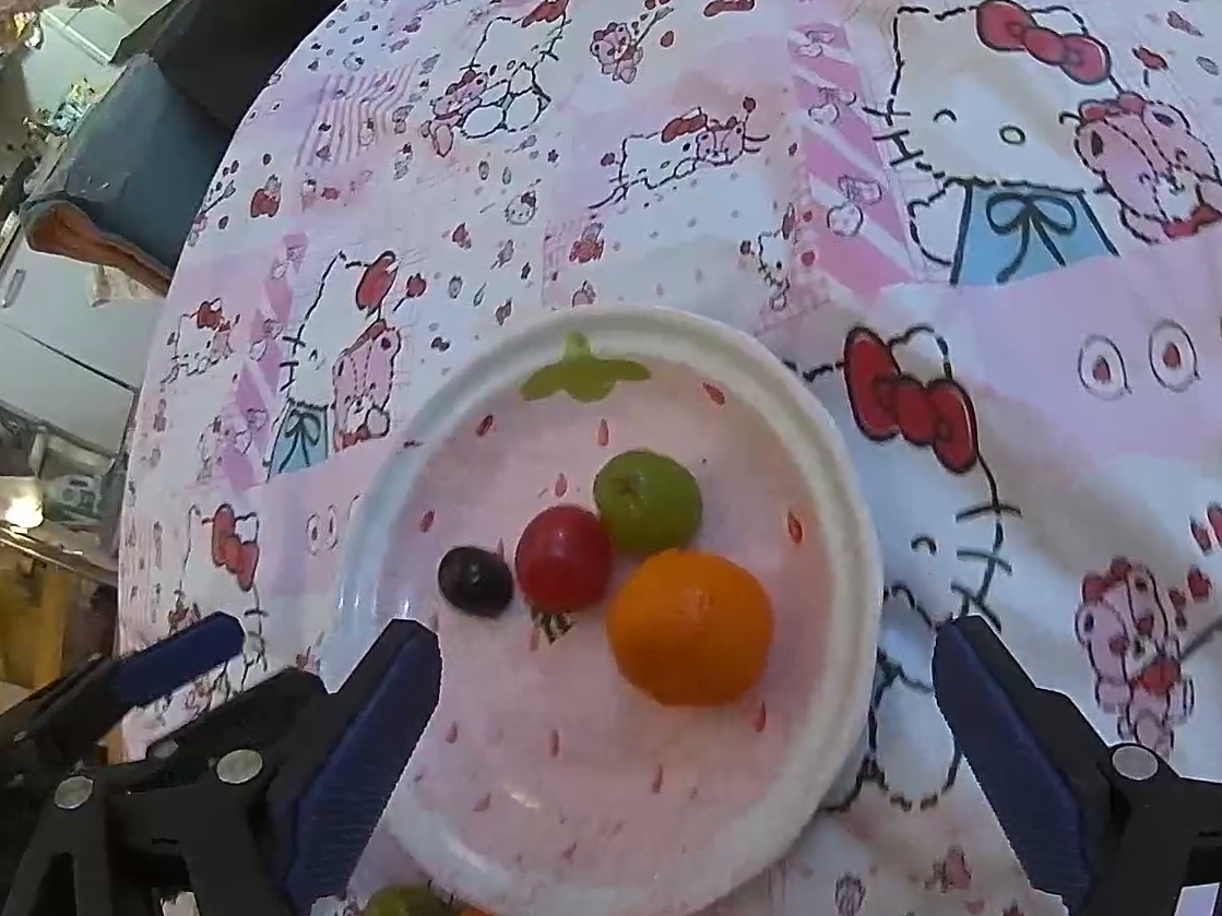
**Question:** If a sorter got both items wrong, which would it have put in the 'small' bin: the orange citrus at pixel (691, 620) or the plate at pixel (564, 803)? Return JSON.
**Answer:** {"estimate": "the plate"}

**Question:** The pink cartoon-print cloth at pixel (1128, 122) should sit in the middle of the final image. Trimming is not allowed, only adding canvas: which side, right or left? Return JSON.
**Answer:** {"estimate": "right"}

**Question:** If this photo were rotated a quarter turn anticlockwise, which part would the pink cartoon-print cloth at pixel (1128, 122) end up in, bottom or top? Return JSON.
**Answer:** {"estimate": "top"}

